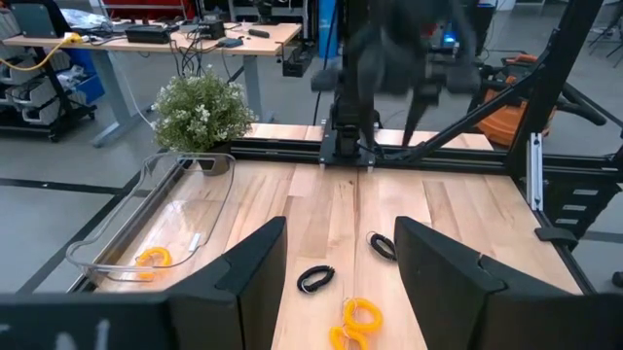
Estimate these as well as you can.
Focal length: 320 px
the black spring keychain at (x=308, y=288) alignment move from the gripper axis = left: 2 cm, down: 26 cm
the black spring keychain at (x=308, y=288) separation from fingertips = 39 cm
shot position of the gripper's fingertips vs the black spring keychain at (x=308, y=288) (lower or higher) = higher
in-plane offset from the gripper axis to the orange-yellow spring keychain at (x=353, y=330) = right: 4 cm, down: 27 cm
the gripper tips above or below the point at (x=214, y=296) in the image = above
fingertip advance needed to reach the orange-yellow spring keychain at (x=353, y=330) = 22 cm
